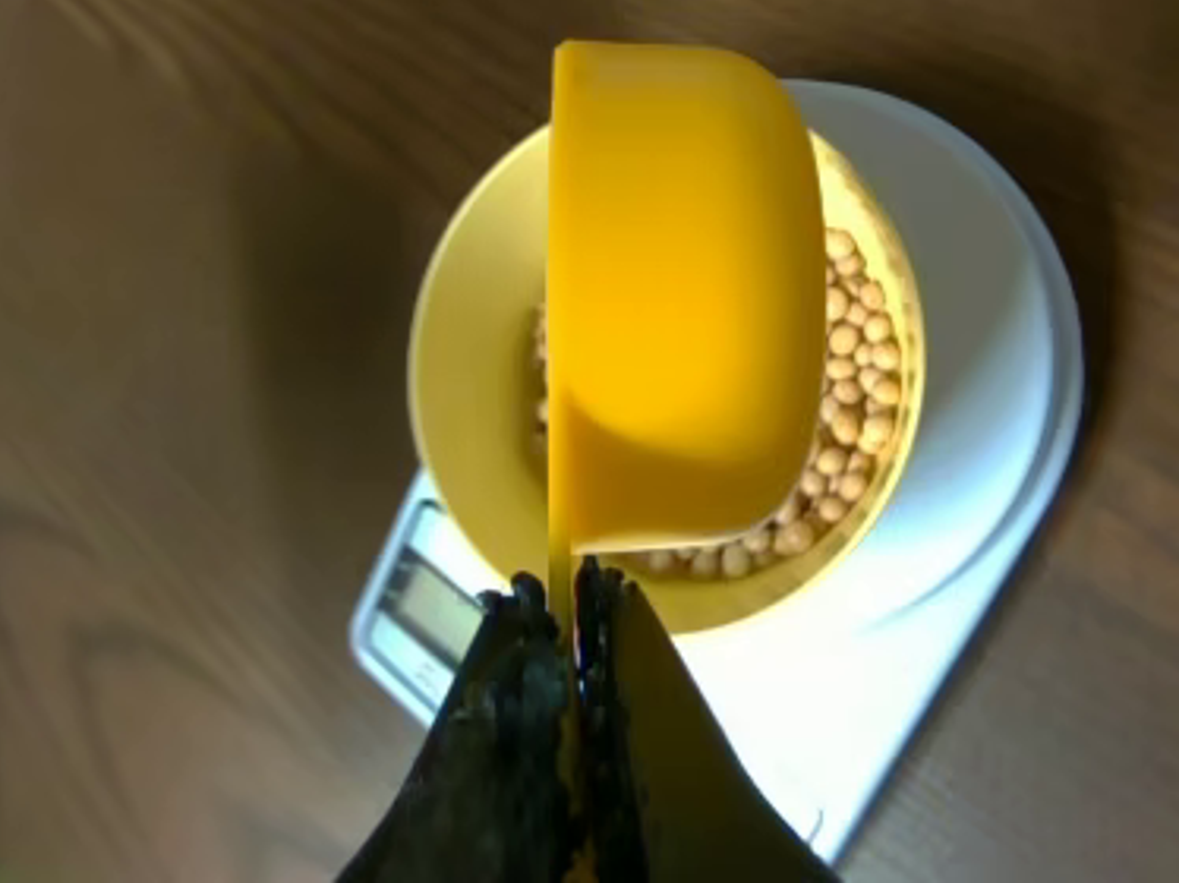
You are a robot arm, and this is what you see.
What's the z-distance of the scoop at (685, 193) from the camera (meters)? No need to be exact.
0.11 m

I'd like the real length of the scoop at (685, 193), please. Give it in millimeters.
55 mm

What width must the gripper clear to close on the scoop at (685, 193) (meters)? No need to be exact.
0.03 m

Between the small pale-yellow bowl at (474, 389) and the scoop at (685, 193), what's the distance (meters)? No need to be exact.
0.15 m

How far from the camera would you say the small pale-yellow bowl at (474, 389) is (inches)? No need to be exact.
10 in

